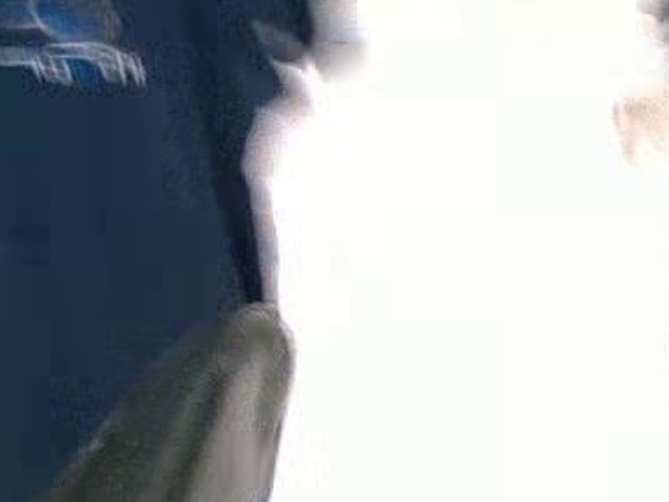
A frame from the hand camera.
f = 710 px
Query: Distance from camera to the surface at (413, 351) minus distance to the surface at (192, 391): what is it?
Result: by 77.7 cm
Query: What's the additional depth of the surface at (610, 135) compared with the surface at (436, 274)?
Result: By about 14.6 cm.
Query: the surface at (253, 389) further from lens than the surface at (624, 96)
Reply YES or NO.
Result: NO
Query: Give the depth of the surface at (152, 386) relative to the camera.
Result: Approximately 7.5 cm.
